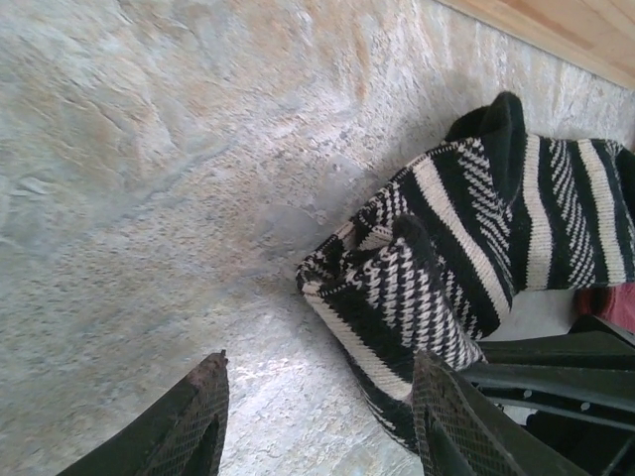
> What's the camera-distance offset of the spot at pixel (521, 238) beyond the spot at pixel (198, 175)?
5.8 centimetres
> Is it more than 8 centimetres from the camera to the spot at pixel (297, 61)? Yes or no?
Yes
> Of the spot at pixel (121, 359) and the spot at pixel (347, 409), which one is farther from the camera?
The spot at pixel (347, 409)
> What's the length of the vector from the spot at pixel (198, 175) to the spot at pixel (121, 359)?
5.4 centimetres
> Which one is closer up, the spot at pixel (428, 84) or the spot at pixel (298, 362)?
The spot at pixel (298, 362)
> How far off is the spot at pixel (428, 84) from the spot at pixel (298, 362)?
11.8 centimetres
